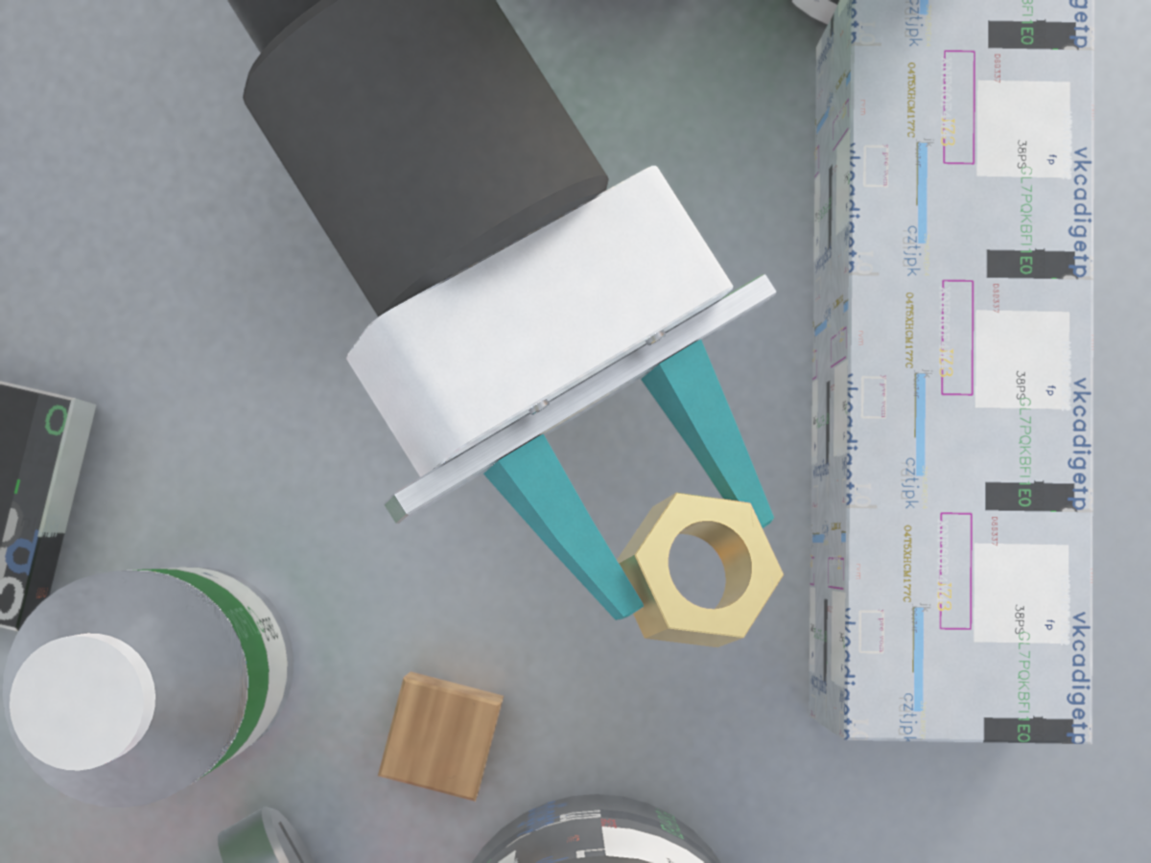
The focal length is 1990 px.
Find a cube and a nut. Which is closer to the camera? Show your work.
Cube: pixel (440, 735), depth ≈ 56.2 cm
Nut: pixel (736, 553), depth ≈ 47.0 cm
Compare the depths: 47.0 < 56.2
Closer to the camera: nut
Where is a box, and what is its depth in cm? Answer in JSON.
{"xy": [953, 372], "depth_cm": 52.1}
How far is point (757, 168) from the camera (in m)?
0.601
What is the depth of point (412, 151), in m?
0.441
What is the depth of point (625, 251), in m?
0.462
